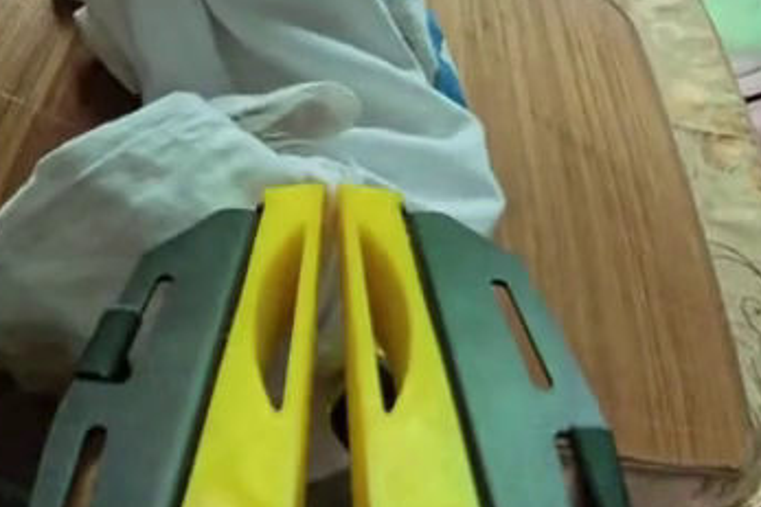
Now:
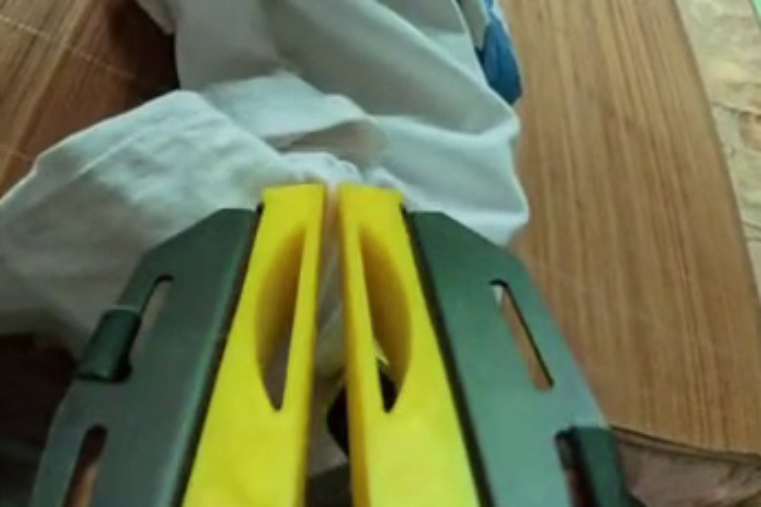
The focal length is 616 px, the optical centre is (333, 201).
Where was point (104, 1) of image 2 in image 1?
[72, 64]
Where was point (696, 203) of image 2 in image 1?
[658, 225]
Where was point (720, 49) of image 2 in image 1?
[681, 72]
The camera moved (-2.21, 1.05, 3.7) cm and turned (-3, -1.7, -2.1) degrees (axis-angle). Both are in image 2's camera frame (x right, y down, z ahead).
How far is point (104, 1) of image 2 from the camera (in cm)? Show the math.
Same point in image 1: (72, 64)
Lens distortion: too large to triangulate
Estimated depth: about 51.1 cm
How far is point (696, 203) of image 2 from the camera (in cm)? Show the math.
Same point in image 1: (658, 225)
Lens distortion: too large to triangulate
Estimated depth: about 101.9 cm
